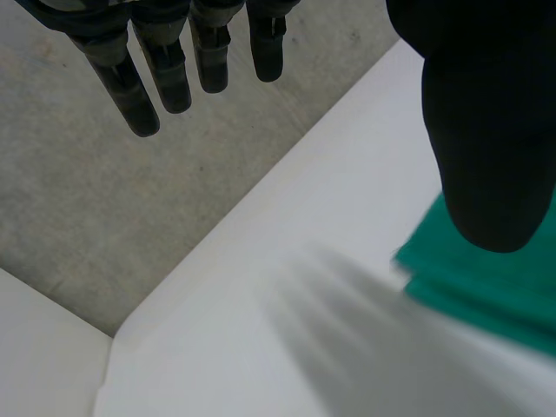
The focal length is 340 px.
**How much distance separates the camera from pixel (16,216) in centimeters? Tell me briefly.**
Roughly 57.5 centimeters from the viewpoint.

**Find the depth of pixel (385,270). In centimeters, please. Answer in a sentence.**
It's 28.4 centimeters away.

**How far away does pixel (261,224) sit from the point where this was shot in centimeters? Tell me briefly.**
Close to 53.1 centimeters.

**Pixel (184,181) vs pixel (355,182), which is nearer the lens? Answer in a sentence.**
Pixel (355,182) is nearer the lens.

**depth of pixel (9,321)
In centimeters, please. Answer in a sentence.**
The depth is 49.7 centimeters.

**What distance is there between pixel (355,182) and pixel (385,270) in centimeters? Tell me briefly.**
Roughly 16.2 centimeters.

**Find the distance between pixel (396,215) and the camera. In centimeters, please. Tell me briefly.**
Depth: 32.3 centimeters.

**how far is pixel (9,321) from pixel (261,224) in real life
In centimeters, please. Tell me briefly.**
Approximately 39.6 centimeters.

